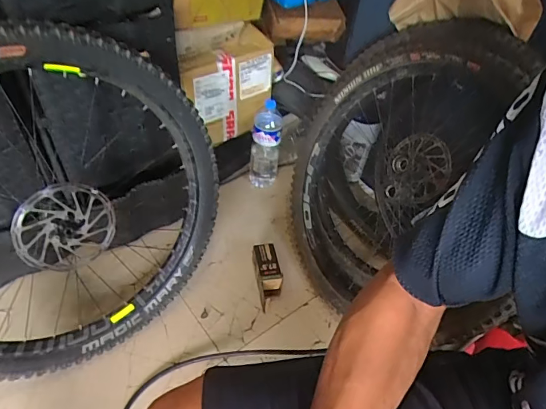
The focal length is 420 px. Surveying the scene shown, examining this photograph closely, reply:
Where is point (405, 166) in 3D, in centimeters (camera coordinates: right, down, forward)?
(31.8, -9.1, 99.9)

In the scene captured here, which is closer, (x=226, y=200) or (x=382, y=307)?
(x=382, y=307)

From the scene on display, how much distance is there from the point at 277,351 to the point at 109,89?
2.177ft

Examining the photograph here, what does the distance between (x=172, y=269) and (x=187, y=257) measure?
0.047 meters

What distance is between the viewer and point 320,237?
45.49 inches

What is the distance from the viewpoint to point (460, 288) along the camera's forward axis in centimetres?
33.6

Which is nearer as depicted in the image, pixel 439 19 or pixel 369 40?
pixel 439 19

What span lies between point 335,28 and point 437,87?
1.270ft

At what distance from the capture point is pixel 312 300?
1.107 metres

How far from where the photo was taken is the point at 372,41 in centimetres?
114.9

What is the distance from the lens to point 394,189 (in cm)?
94.6

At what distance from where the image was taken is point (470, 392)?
17.09 inches

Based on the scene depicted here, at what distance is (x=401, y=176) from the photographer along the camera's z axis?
0.996 metres

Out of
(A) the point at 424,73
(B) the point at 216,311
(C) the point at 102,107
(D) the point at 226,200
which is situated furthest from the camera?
(D) the point at 226,200

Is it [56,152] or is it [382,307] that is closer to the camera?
[382,307]

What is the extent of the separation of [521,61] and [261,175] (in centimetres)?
79.1

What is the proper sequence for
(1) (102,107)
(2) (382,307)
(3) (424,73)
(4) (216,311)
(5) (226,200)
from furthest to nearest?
1. (5) (226,200)
2. (4) (216,311)
3. (3) (424,73)
4. (1) (102,107)
5. (2) (382,307)

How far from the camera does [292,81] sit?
1.221 meters

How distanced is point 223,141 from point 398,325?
100.0 centimetres

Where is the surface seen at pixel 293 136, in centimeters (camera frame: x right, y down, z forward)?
(7.6, -24.6, 151.9)

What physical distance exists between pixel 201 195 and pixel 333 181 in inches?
16.67

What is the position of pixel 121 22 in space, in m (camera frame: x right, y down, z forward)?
(-0.281, -0.338, 0.775)

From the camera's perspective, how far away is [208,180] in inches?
38.44
